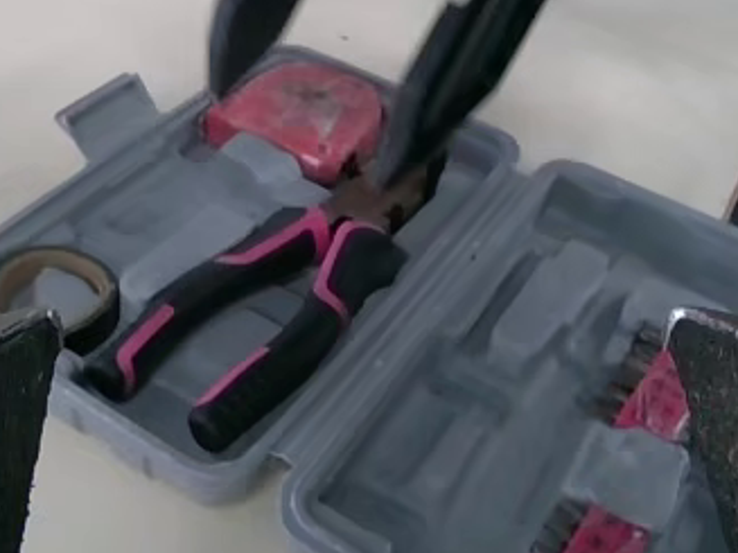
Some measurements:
Which one is more in the foreground, point (x=671, y=217) or point (x=303, y=506)? Going with point (x=303, y=506).
Report the point-to-point distance between the open tool case seen at (x=533, y=317) and the pliers seen at (x=299, y=357). Just about 84 mm.
If I'm looking through this camera, how far away is point (x=253, y=317)? It's about 289 mm away.
